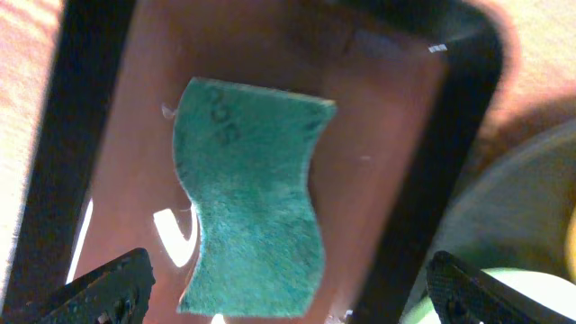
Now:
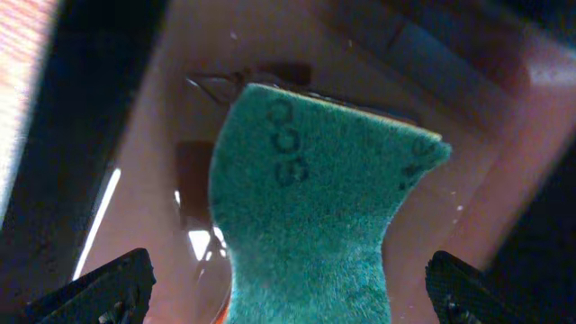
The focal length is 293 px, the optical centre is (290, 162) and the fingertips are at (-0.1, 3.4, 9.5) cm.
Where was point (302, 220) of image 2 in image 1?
[240, 168]
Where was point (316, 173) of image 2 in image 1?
[244, 133]
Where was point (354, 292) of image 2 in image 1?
[289, 223]
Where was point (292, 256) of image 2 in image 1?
[237, 196]
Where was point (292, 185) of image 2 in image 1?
[229, 144]
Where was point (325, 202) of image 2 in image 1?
[254, 154]
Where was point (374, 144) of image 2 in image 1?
[281, 110]
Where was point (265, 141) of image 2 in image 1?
[206, 116]
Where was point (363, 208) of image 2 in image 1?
[282, 156]
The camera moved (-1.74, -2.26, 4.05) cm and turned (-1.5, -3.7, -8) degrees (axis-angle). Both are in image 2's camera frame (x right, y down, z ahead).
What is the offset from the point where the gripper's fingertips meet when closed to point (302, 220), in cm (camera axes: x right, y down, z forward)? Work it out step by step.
Match in image 1: (240, 168)
Lens distortion: small
Without the rotation = (240, 168) rotated by (1.5, 3.7, 8) degrees = (259, 155)
Disparity in y = 155 − 220 = -65 px
Pixels from centre = 155 − 162 = -7 px
Depth = (focal length × move down − pixels from centre × move ahead) ÷ disparity = (293 × (-2.26) − (-7) × 4.05) ÷ (-65) = (-662.18 − (-28.35)) ÷ (-65) = -633.83 ÷ (-65) = 9.8 cm
Right of the camera = (x − centre x) × depth ÷ focal length = (302 − 290) × 9.8 ÷ 293 = 0.4 cm
Down from the camera = (y − centre y) × depth ÷ focal length = (220 − 162) × 9.8 ÷ 293 = 1.9 cm
Offset = (right, down, depth) − fingertips = (0.4, 1.9, 9.8) − (-0.1, 3.4, 9.5) = (0.5, -1.5, 0.3) cm
Is that point where the fingertips would close? maybe
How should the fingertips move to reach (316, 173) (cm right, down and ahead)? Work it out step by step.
Match in image 1: (244, 133)
Lens distortion: small
Without the rotation = (244, 133) rotated by (1.5, 3.7, 8) degrees = (268, 121)
Disparity in y = 121 − 173 = -52 px
Pixels from centre = 121 − 162 = -41 px
Depth = (focal length × move down − pixels from centre × move ahead) ÷ disparity = (293 × (-2.26) − (-41) × 4.05) ÷ (-52) = (-662.18 − (-166.05)) ÷ (-52) = -496.13 ÷ (-52) = 9.5 cm
Right of the camera = (x − centre x) × depth ÷ focal length = (316 − 290) × 9.5 ÷ 293 = 0.8 cm
Down from the camera = (y − centre y) × depth ÷ focal length = (173 − 162) × 9.5 ÷ 293 = 0.4 cm
Offset = (right, down, depth) − fingertips = (0.8, 0.4, 9.5) − (-0.1, 3.4, 9.5) = (0.9, -3.0, 0.0) cm
Is that point where the fingertips would close? no
